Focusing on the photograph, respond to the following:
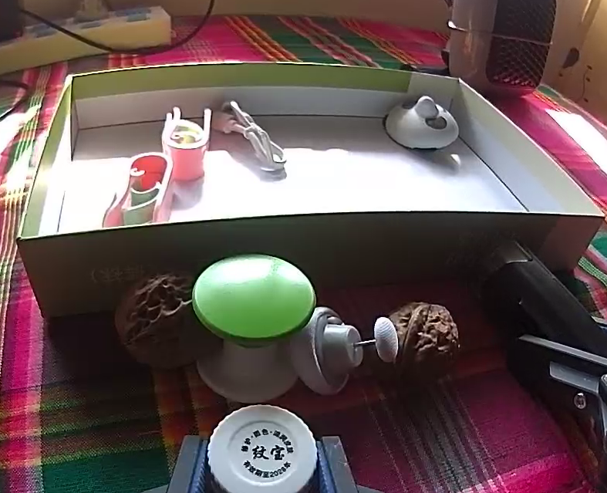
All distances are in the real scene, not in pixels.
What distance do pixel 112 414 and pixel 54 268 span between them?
49 mm

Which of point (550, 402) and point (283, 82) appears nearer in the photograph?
point (550, 402)

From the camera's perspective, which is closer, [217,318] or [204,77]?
[217,318]

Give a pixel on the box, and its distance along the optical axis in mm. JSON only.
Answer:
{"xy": [305, 249], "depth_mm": 158}

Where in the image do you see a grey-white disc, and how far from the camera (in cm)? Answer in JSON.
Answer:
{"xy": [421, 123], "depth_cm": 26.9}

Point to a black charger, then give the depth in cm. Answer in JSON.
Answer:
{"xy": [1, 8], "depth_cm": 32.4}

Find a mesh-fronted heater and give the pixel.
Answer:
(506, 22)

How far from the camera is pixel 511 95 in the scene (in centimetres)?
40.9

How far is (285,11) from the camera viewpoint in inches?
21.14

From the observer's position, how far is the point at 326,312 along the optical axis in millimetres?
140

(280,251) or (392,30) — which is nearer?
(280,251)

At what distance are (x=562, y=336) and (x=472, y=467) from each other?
5.6cm

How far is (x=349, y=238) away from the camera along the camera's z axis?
16.0cm

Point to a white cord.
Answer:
[257,133]

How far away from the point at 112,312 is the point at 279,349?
0.206 ft

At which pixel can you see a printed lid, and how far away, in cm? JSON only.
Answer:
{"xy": [262, 460], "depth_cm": 10.4}

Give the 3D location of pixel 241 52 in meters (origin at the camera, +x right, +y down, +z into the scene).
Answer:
(-0.051, -0.172, 0.393)

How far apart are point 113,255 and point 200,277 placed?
0.030m

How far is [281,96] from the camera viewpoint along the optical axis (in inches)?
10.74

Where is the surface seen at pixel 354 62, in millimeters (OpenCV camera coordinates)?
(48, -168, 409)

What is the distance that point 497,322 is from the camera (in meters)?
0.175

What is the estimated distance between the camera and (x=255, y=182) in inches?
8.78

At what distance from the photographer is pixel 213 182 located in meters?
0.219
